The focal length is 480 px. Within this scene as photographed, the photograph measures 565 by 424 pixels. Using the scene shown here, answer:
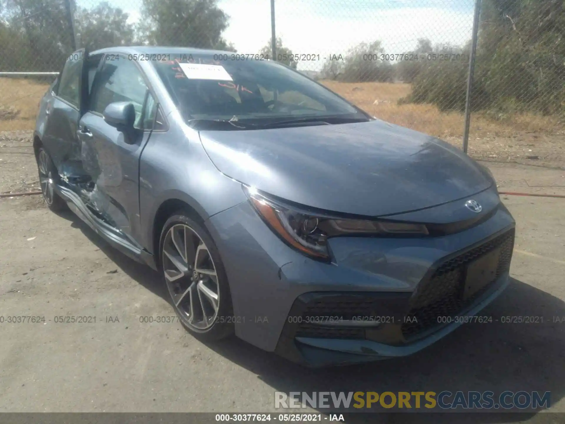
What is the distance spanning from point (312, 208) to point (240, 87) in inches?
60.6

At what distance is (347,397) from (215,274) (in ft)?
2.89

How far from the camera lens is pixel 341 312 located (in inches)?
83.9

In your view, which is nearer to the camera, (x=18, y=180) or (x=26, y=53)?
(x=18, y=180)

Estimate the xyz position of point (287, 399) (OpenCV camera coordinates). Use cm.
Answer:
(2, 90, 234)

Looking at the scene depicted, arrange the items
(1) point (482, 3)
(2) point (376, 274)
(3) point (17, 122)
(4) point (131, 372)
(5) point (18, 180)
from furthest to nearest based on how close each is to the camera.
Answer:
1. (3) point (17, 122)
2. (1) point (482, 3)
3. (5) point (18, 180)
4. (4) point (131, 372)
5. (2) point (376, 274)

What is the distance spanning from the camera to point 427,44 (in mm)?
7117

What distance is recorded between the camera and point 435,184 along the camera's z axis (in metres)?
2.49

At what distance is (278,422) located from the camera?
7.22ft

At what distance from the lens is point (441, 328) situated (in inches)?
93.2

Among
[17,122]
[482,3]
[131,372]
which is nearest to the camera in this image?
[131,372]

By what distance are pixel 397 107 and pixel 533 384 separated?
759cm

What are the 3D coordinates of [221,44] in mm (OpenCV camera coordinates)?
(-931, -2538, 7348)

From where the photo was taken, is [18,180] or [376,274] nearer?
[376,274]

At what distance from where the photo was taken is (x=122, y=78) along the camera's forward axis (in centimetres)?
353

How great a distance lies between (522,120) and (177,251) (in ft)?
28.4

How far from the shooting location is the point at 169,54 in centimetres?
349

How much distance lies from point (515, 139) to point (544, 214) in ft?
14.5

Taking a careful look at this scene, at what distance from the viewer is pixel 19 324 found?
3029 millimetres

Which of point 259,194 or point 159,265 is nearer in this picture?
point 259,194

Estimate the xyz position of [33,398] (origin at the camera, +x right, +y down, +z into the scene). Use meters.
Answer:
(-1.21, 0.91, 2.36)

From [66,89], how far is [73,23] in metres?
3.09

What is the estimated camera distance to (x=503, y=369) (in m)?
2.54
